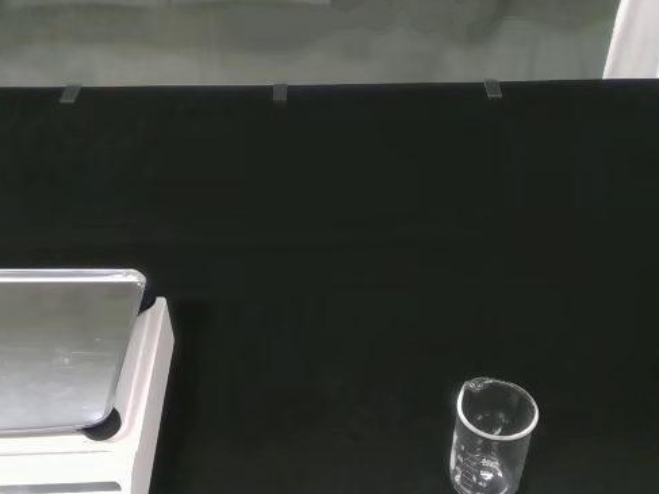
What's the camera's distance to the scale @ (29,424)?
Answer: 53.7 centimeters from the camera.
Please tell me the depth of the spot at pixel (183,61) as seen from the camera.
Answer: 127.4 centimeters.
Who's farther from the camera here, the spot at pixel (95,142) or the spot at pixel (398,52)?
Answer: The spot at pixel (398,52), it's more distant.
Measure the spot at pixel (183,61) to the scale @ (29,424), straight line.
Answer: approx 83.7 centimeters
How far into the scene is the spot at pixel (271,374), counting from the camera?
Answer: Estimated at 67.1 centimeters.
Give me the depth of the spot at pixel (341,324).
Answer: Somewhere near 71.7 centimeters.
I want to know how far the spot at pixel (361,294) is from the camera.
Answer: Roughly 74.8 centimeters from the viewpoint.
